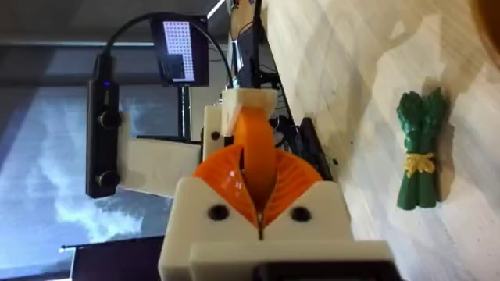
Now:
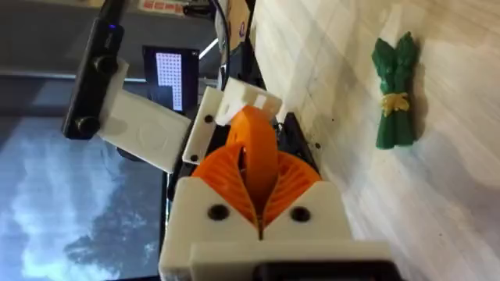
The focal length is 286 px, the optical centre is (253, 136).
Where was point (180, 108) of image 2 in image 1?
[191, 77]
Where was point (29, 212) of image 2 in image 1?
[59, 180]
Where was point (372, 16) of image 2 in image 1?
[398, 47]
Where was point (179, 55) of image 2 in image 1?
[187, 23]
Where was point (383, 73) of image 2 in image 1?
[407, 130]
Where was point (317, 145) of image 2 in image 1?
[335, 161]
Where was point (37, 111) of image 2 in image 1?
[52, 81]
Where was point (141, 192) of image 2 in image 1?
hidden
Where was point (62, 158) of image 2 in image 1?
[82, 128]
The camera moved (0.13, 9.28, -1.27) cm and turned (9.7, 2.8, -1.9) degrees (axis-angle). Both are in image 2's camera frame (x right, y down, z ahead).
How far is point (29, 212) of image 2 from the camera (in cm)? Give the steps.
Match in image 1: (59, 180)
Lens distortion: small
Without the rotation = (59, 180) rotated by (-9.7, -2.8, 1.9) degrees = (27, 227)
Parallax in y = 227 - 212 = 15 px
Pixels from centre = 227 - 136 = 91 px
Depth = (focal length · move down - pixels from centre · move ahead) / parallax = (286 · 9.28 - 91 · (-1.27)) / 15 = (2654.08 - (-115.57)) / 15 = 2769.65 / 15 = 184.6 cm
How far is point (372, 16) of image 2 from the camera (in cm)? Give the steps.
Match in image 1: (398, 47)
Lens distortion: small
Without the rotation = (398, 47) rotated by (-9.7, -2.8, 1.9) degrees = (378, 104)
Parallax in y = 104 - 16 = 88 px
Pixels from centre = 104 - 136 = -32 px
Depth = (focal length · move down - pixels from centre · move ahead) / parallax = (286 · 9.28 - (-32) · (-1.27)) / 88 = (2654.08 - 40.64) / 88 = 2613.44 / 88 = 29.7 cm
